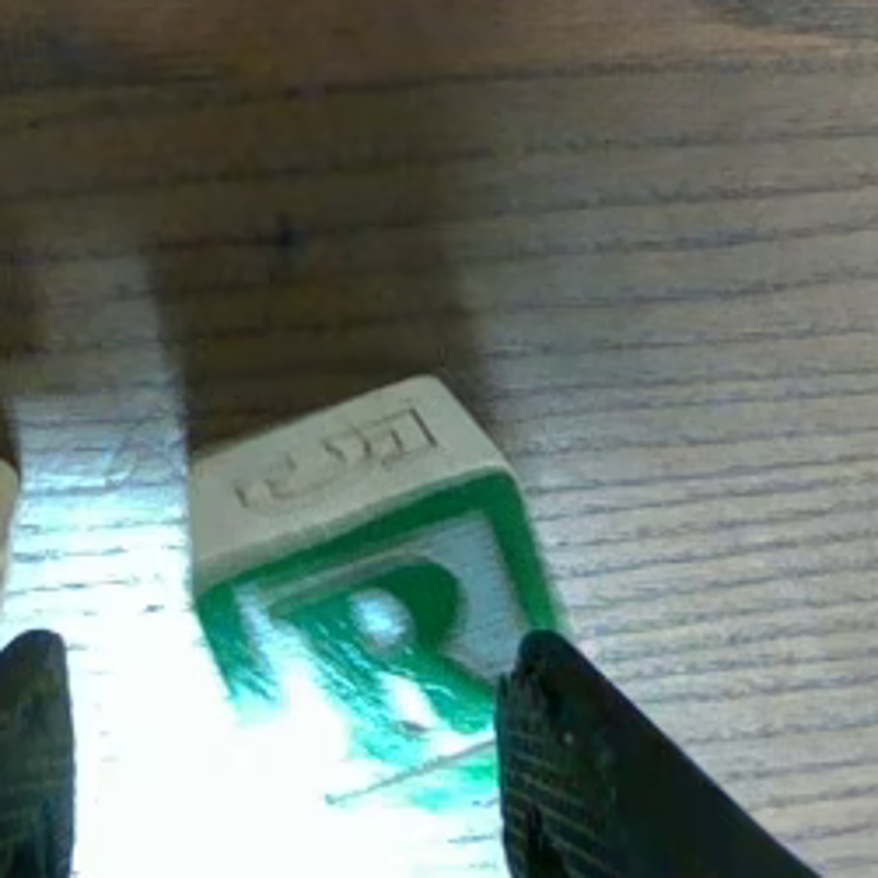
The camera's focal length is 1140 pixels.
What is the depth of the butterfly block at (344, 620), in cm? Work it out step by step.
Actual size: about 2.9 cm
Edge pixels: (217, 662), (536, 559)
Size in pixels = sqrt((536 - 217)^2 + (662 - 559)^2) = 335 px
Depth = focal length * actual size / size in pixels = 1140 * 2.9 / 335 = 9.9 cm
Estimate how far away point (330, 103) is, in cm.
11.9
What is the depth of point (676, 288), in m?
0.127
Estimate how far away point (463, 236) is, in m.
0.123
